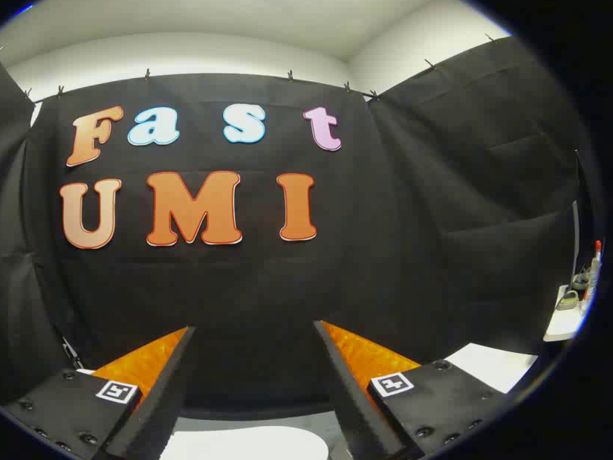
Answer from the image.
Q: Measure pixel column 357, row 310 to pixel column 166, row 234, straight line. Measure in mm. A rough figure will do.
A: That's roughly 930 mm.
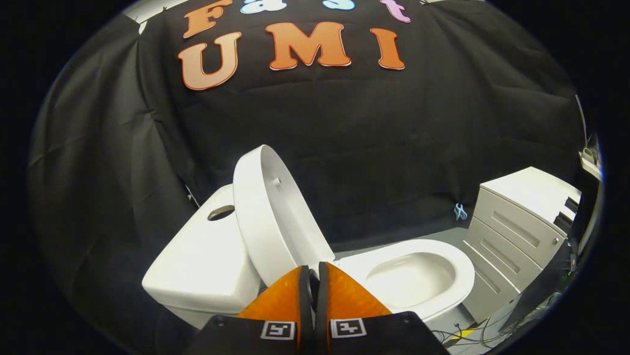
Q: Measure pixel column 164, row 207 to pixel column 415, row 57, straight line. Measure in mm. A rough figure will do.
A: That's roughly 1615 mm.
